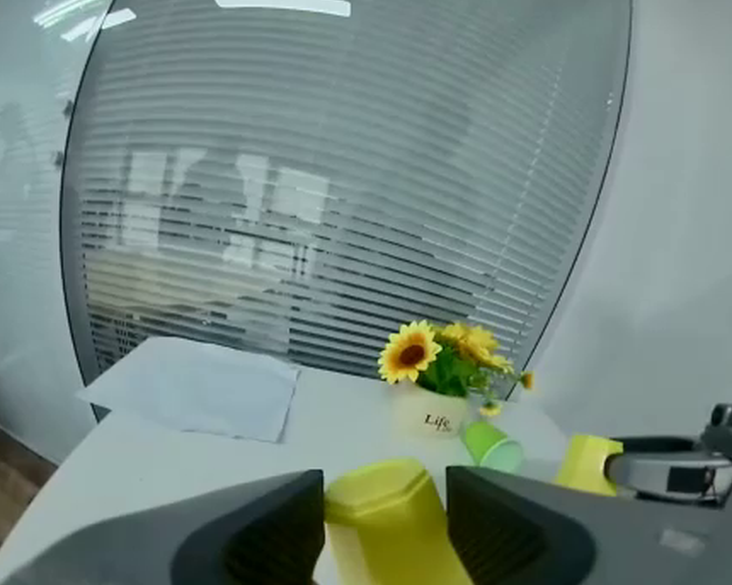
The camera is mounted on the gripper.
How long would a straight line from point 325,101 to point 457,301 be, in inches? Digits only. 16.6
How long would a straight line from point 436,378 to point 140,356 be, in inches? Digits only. 18.9
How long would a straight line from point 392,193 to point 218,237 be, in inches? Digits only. 12.1
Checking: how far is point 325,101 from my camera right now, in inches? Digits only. 14.9
